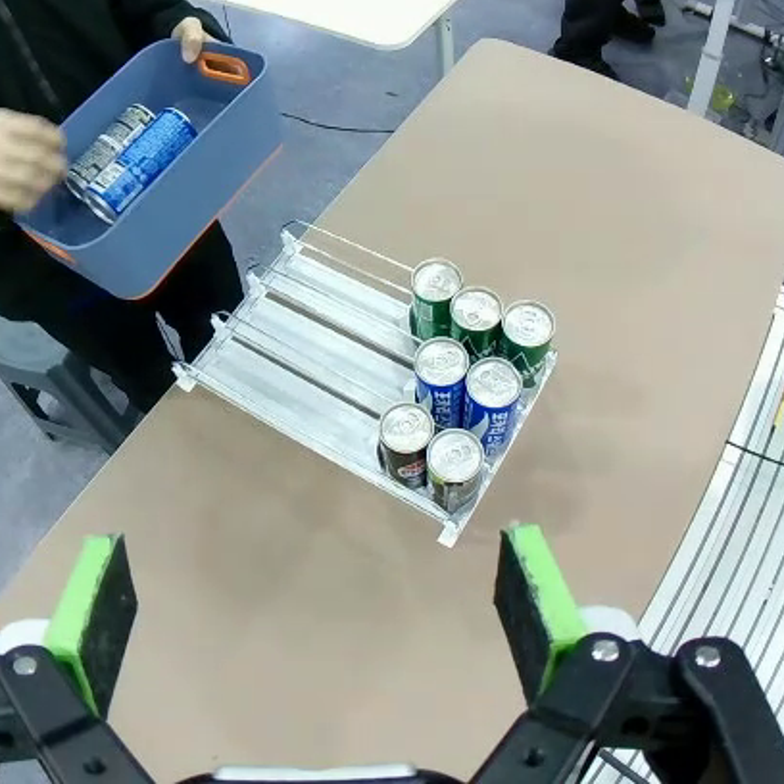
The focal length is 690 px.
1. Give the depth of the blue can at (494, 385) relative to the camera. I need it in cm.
61.8 centimetres
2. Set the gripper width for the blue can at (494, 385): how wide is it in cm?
4.8 centimetres
